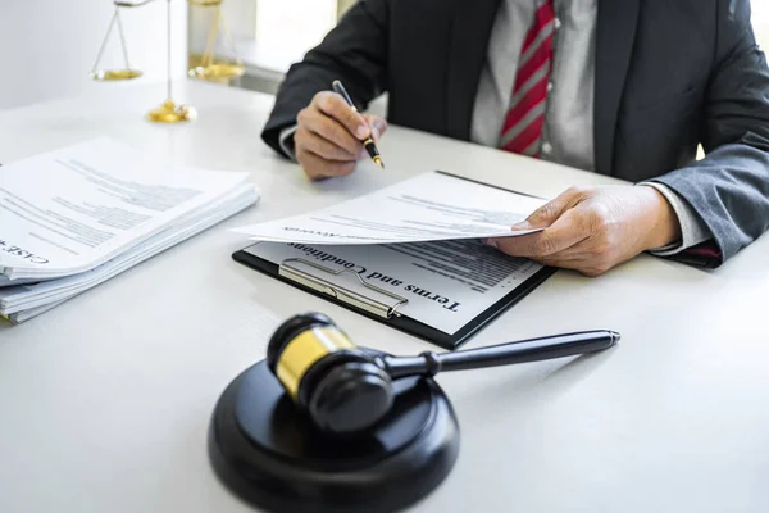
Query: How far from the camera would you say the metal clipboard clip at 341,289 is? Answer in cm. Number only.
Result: 99.5
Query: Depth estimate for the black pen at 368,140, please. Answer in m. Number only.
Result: 1.234
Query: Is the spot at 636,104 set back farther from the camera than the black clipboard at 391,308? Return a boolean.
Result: true
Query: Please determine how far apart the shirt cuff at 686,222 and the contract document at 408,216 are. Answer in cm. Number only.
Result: 25.5
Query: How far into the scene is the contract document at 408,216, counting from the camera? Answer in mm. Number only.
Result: 1104
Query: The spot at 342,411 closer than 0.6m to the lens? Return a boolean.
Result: false
